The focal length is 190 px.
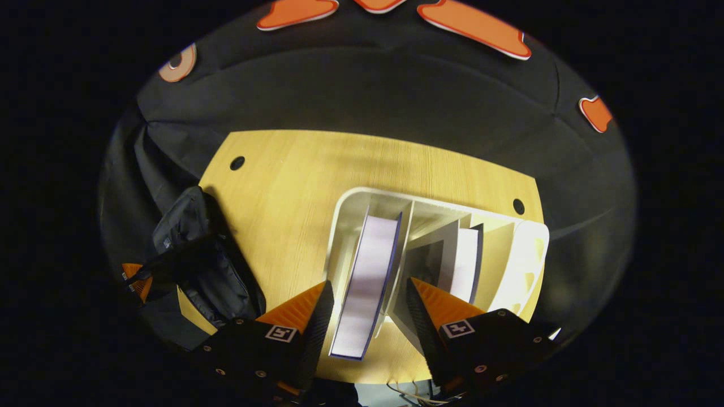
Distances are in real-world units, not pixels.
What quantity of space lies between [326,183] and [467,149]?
1.233 ft

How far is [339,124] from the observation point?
1.372 ft

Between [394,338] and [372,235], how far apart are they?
34.6 cm

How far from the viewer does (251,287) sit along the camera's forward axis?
300 millimetres

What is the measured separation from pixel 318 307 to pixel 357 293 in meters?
0.051

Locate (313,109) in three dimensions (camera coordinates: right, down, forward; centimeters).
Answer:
(-11.9, -26.6, 35.9)

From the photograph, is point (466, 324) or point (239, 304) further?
point (239, 304)

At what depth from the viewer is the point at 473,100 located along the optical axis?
0.729 ft

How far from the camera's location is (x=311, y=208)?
0.395m

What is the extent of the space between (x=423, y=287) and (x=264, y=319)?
12.2 centimetres

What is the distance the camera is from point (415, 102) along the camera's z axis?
28.1 centimetres

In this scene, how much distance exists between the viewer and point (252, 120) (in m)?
0.395

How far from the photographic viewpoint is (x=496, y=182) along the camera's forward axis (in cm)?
40.6

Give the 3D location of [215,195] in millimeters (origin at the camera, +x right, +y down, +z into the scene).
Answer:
(-432, -41, 398)

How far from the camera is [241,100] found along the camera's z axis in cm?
29.4

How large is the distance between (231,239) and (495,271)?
54.7 cm

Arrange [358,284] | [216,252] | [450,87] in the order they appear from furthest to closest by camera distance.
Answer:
[216,252] > [450,87] > [358,284]

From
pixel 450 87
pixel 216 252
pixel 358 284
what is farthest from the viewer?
pixel 216 252

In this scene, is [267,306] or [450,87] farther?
[267,306]

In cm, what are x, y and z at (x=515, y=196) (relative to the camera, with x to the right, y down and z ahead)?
(45.1, -3.8, 39.2)

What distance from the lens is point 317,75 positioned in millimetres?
239

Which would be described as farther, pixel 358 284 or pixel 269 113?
pixel 269 113

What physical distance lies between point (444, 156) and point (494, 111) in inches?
8.40
